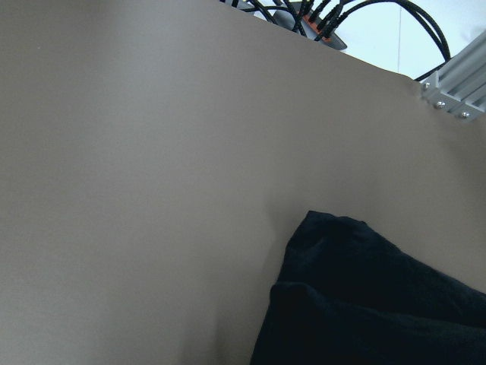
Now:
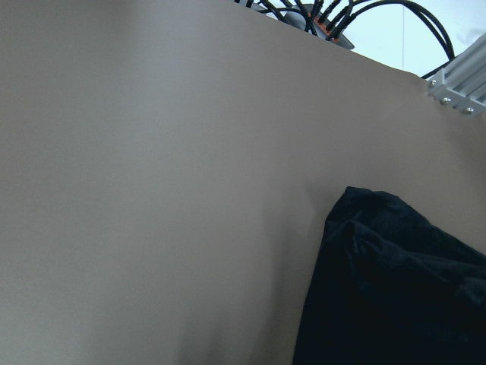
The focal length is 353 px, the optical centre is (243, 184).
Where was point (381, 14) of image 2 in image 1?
[374, 12]
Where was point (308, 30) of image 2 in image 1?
[296, 30]
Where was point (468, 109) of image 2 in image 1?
[463, 113]
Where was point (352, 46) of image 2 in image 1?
[345, 46]
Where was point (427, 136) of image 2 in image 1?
[420, 142]
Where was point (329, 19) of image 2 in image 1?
[321, 17]
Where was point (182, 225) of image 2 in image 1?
[152, 240]
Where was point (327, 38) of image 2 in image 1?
[317, 38]
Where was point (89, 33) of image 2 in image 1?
[60, 33]
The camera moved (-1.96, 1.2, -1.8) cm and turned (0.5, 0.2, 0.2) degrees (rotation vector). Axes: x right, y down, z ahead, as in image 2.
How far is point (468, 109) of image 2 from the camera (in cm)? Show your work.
In image 1: (463, 113)
Lens distortion: small
Without the rotation = (463, 113) rotated by (-0.5, -0.2, -0.2) degrees = (461, 116)
Shift in x = 461 - 468 = -7 px, too small to triangulate
Depth ≈ 40.9 cm
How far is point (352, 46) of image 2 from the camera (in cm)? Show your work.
In image 1: (345, 46)
Lens distortion: small
Without the rotation = (345, 46) rotated by (-0.5, -0.2, -0.2) degrees = (343, 49)
Shift in x = 343 - 352 = -9 px, too small to triangulate
Depth ≈ 50.5 cm
